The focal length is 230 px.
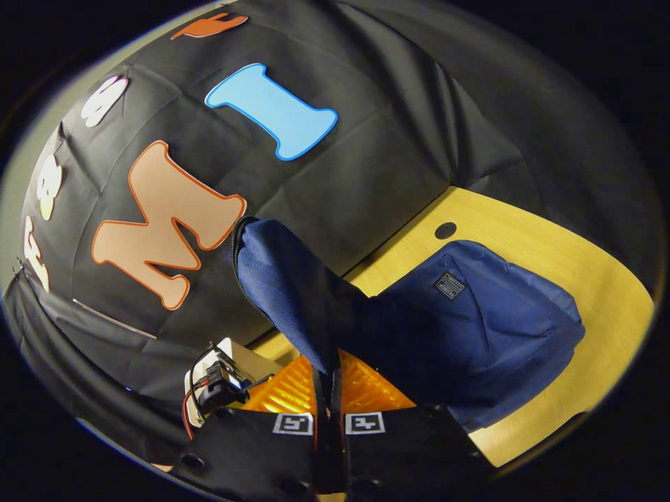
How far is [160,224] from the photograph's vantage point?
1.069ft

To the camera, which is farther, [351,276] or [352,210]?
[351,276]

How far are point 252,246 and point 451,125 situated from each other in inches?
19.72

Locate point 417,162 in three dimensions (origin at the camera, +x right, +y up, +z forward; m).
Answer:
(0.173, 0.212, 0.416)

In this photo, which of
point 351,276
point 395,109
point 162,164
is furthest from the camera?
point 351,276

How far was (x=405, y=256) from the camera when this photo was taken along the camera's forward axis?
1.504 feet

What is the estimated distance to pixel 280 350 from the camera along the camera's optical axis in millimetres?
499

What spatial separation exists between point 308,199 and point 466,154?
0.383 m

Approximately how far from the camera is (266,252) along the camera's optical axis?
0.109 meters

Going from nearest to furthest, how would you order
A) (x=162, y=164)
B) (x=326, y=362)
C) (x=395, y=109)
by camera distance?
(x=326, y=362) < (x=162, y=164) < (x=395, y=109)

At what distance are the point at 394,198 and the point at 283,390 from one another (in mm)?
435

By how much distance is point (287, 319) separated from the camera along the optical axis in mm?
105

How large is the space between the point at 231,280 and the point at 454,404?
0.449 meters

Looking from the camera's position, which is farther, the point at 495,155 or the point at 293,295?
the point at 495,155

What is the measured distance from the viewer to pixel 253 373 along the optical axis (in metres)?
0.345

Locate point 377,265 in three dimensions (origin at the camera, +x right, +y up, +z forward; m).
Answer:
(0.094, -0.038, 0.489)

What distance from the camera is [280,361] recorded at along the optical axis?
46.6cm

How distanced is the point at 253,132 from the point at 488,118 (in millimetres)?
498

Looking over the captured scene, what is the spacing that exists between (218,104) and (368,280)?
20.70 inches

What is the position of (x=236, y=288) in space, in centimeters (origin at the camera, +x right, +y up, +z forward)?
(-20.8, -9.1, 43.6)

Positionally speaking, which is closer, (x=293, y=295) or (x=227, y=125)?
(x=293, y=295)

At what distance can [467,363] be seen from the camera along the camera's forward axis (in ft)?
0.643

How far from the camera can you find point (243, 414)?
0.059 m
